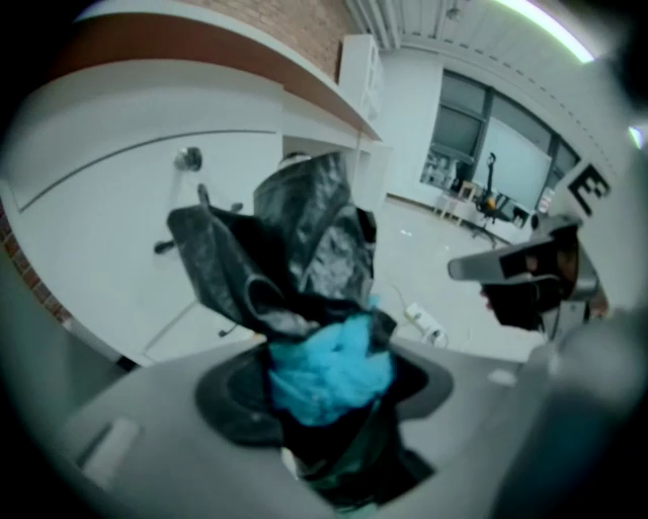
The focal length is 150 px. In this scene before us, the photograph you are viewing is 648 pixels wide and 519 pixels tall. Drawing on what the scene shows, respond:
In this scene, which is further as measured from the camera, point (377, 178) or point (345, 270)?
point (377, 178)

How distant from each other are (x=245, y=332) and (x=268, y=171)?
1.044 ft

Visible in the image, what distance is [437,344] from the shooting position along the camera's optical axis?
54.5 cm

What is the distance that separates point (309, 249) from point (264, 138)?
20.9 cm

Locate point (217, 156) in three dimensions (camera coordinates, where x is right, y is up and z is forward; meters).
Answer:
(-0.117, 0.113, 0.126)

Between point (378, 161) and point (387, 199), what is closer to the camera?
point (378, 161)

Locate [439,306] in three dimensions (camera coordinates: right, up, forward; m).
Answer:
(0.660, -0.263, 0.732)

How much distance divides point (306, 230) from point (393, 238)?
4.511 ft

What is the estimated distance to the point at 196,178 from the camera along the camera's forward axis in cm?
11.6

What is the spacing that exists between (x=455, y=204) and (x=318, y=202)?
2.864 meters

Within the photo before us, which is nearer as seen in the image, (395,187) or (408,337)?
(408,337)

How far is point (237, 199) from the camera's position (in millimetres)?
173

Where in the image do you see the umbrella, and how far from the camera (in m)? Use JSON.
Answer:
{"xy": [295, 246], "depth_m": 0.067}

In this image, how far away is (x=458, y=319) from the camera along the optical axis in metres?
0.666

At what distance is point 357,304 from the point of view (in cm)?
7.9

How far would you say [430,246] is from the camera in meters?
1.253

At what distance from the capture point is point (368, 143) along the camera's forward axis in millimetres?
633

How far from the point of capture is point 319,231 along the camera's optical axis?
0.072m
